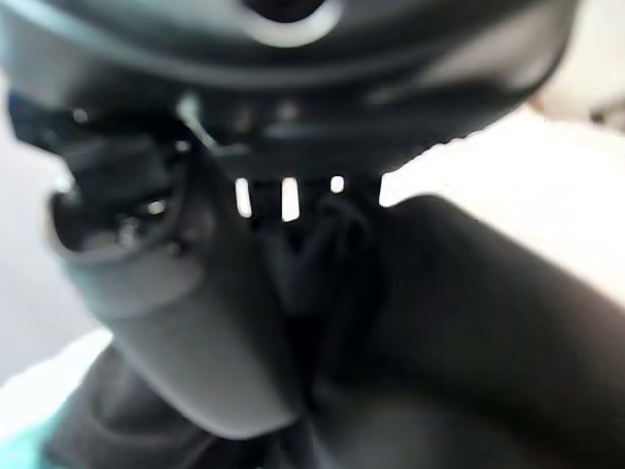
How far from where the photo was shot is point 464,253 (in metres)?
0.088

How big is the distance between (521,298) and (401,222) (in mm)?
37

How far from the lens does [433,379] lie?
75mm

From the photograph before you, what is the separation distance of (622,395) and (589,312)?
0.062 feet

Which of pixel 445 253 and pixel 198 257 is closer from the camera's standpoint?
pixel 198 257

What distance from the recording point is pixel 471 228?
0.305 feet

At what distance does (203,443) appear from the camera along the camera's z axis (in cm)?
11.6

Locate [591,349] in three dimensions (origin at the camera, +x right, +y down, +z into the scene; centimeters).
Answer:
(6.5, 2.7, 7.1)

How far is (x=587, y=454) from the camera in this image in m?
0.061

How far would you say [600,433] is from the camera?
63 mm

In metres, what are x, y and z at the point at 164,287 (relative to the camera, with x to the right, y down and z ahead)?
(-0.030, 0.011, 0.062)

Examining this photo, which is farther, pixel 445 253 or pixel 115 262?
pixel 445 253

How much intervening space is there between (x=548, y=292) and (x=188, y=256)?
0.288ft

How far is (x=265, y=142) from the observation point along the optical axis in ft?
0.204

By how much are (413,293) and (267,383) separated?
0.150 feet

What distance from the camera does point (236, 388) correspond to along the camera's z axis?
3.10 inches

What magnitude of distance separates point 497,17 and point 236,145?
0.047 meters

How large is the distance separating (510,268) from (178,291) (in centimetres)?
8.4

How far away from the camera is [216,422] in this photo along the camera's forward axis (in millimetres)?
83

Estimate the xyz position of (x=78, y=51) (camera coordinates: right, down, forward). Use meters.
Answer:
(-0.035, -0.027, 0.047)
